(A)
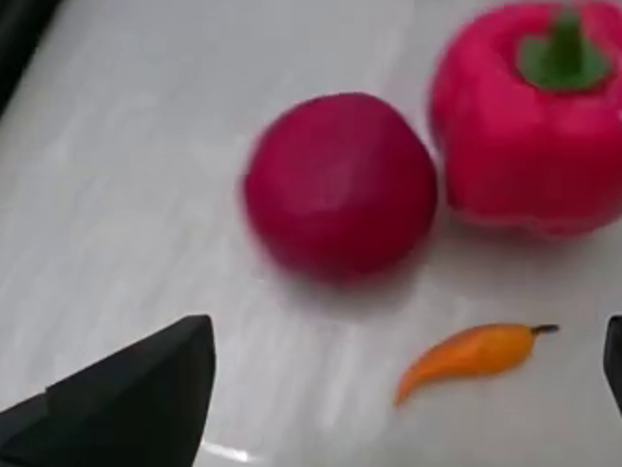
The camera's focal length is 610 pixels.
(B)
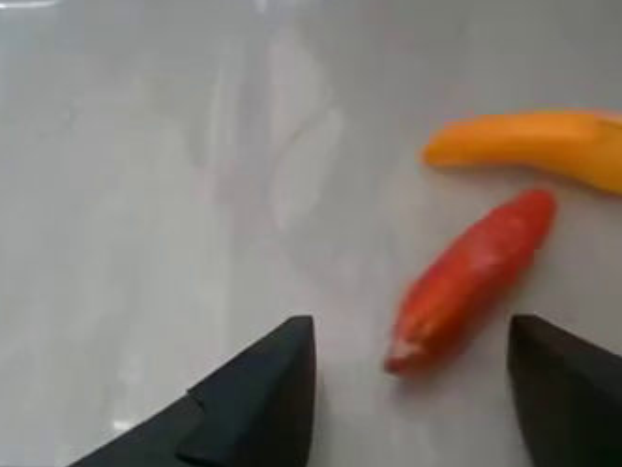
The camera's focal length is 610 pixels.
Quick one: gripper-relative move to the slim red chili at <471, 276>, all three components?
1.1 cm to the right, then 1.2 cm up, then 0.8 cm forward

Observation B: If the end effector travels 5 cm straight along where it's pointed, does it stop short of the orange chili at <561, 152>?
no

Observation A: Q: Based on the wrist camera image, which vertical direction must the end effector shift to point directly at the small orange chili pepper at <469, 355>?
down

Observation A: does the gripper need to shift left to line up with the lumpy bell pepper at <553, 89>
no

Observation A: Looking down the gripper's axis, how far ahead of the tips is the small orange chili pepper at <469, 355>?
8.8 cm

